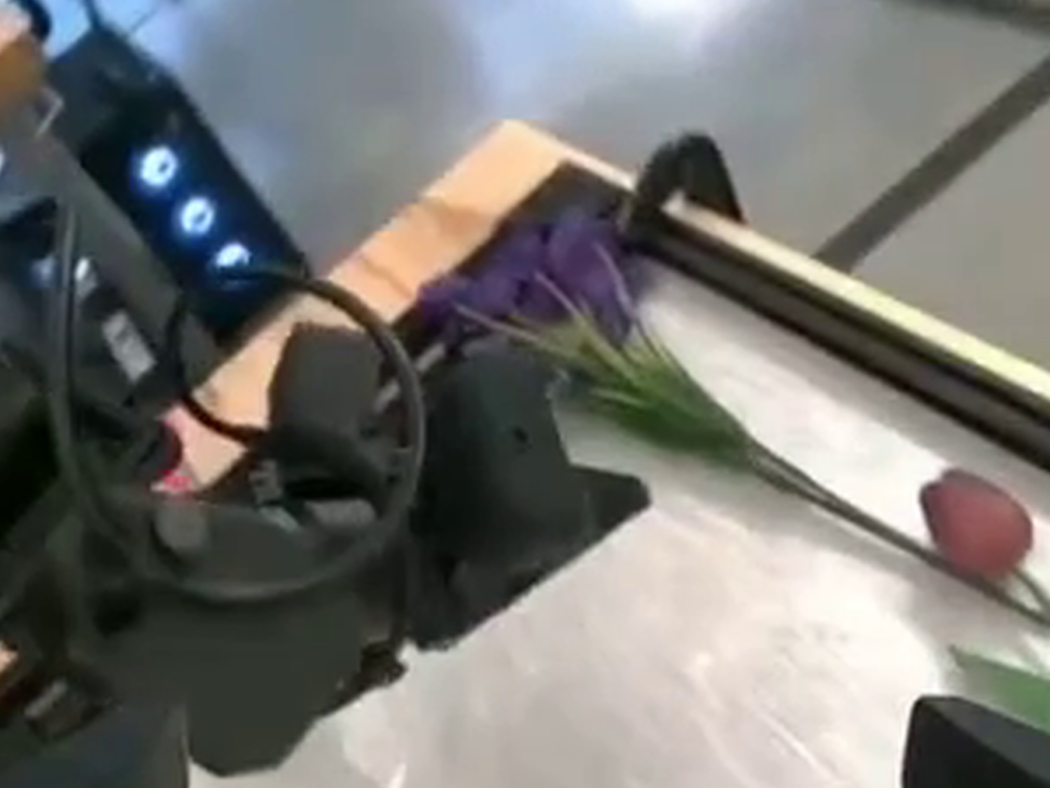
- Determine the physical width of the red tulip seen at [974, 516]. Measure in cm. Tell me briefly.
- It measures about 4.5 cm.
